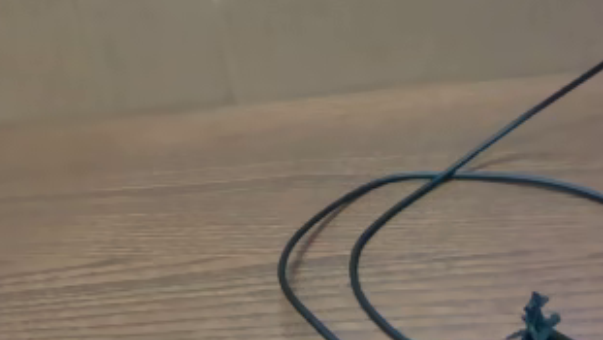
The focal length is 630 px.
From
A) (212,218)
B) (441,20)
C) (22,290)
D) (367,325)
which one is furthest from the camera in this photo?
(441,20)

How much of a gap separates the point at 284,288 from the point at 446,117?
245 millimetres

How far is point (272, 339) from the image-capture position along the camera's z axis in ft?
1.182

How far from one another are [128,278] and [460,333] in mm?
210

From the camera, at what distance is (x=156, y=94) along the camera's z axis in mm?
661

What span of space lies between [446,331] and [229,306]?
124 millimetres

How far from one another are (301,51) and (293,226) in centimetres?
23.3

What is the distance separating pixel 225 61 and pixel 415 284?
1.106 feet

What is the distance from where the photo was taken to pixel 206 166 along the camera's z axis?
0.542m

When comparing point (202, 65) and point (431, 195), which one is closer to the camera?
point (431, 195)

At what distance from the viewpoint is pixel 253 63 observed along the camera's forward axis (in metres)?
0.633

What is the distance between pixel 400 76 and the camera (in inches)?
24.63

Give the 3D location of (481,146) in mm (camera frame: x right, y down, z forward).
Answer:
(134, -19, 502)

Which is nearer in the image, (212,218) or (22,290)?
(22,290)

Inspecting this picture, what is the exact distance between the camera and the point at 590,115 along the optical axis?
1.740 ft

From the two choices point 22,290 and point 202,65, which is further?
point 202,65

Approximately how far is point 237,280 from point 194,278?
1.17 inches

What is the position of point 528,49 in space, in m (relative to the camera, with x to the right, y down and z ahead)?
(0.204, -0.111, 0.601)

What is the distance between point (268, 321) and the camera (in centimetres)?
37.1

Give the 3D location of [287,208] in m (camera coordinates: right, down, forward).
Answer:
(-0.012, 0.028, 0.472)

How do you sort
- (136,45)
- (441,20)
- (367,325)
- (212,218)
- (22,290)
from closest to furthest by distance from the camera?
(367,325) → (22,290) → (212,218) → (441,20) → (136,45)

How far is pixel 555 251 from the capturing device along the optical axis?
396 millimetres

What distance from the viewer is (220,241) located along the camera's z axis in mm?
445
